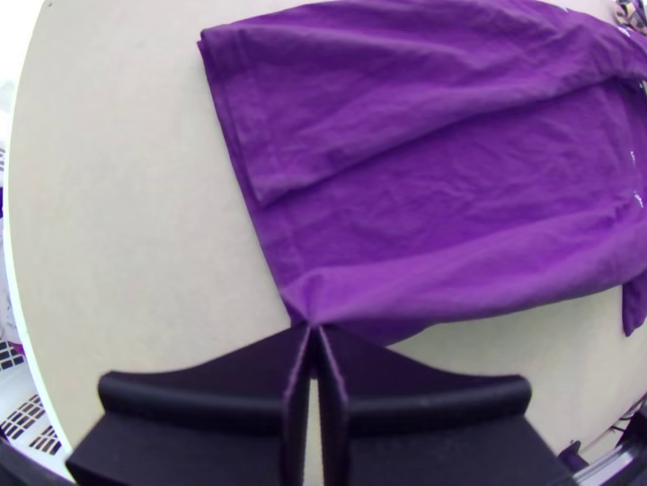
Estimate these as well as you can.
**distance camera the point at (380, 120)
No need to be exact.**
0.20 meters.

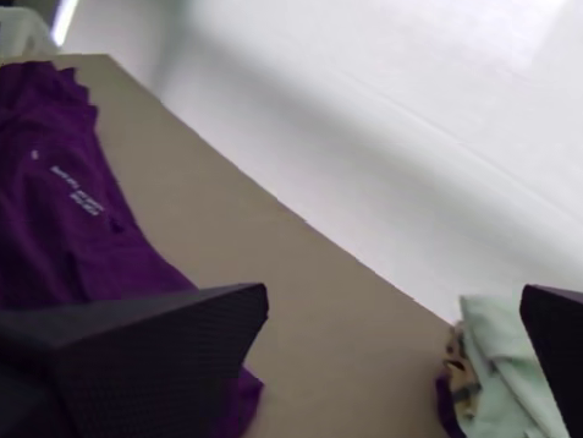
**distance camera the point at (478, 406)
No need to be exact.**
0.32 meters.

